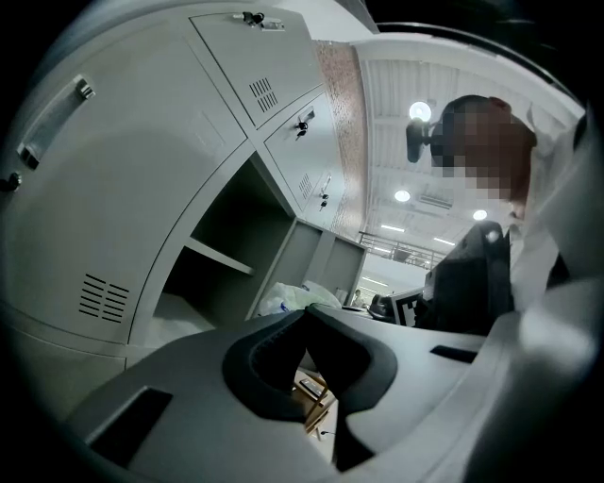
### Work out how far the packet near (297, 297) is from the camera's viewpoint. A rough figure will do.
About 0.23 meters.

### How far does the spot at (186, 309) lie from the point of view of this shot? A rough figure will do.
Its depth is about 0.34 meters.

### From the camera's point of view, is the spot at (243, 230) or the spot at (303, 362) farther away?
The farther one is the spot at (243, 230).

